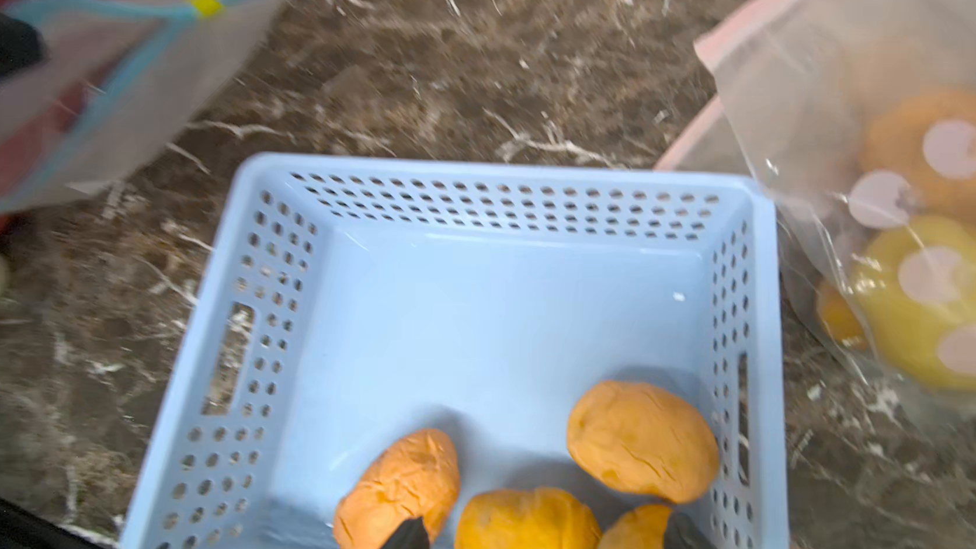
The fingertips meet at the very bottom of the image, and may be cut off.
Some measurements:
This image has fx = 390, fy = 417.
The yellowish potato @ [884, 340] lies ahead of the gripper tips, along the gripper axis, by 11.2 centimetres.
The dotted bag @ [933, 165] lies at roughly 17.5 centimetres from the camera.
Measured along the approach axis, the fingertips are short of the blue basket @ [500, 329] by 20.3 centimetres.
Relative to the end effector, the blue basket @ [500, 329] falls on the left.
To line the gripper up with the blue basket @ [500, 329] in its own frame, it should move 3.6 centimetres left and 5.7 centimetres down.
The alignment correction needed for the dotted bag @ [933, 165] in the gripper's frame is 17.3 centimetres right and 6.5 centimetres up.
